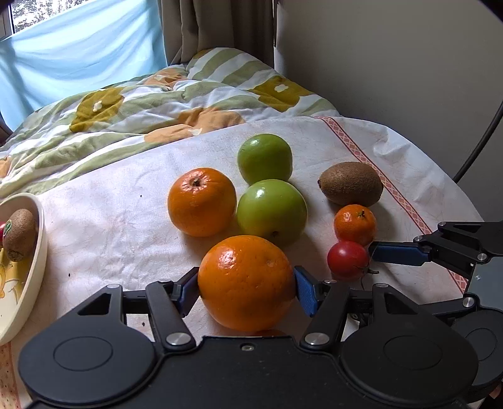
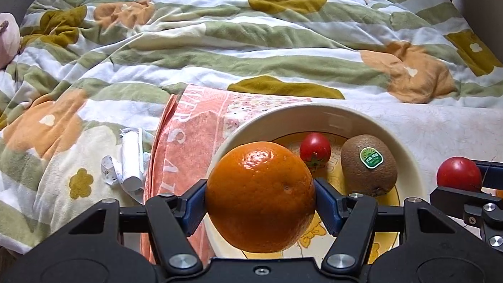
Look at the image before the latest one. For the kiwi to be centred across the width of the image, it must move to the left.
